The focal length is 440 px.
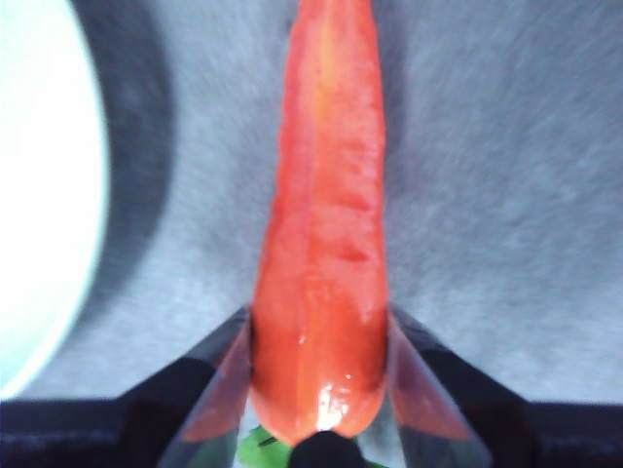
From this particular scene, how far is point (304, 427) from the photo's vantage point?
4.25 inches

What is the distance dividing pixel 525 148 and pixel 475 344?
67mm

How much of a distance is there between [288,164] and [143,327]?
0.08m

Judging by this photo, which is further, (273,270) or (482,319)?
(482,319)

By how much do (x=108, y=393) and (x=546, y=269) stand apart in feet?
0.52

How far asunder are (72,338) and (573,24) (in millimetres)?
192

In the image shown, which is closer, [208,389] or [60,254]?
[208,389]

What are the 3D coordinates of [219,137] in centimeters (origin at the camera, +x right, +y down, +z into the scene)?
(-3.2, -3.0, 14.1)

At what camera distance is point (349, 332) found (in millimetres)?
112

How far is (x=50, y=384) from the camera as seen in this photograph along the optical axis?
15.9cm

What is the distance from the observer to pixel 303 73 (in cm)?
11.8

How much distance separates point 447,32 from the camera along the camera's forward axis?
5.21 inches

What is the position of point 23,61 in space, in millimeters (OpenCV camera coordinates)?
(-90, -52, 134)

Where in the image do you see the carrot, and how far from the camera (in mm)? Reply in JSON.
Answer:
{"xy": [325, 244], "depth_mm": 113}

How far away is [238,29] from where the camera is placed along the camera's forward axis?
135 millimetres

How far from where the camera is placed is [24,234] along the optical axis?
0.15 metres

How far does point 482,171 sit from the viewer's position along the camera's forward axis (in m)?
0.14

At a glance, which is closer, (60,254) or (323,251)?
(323,251)
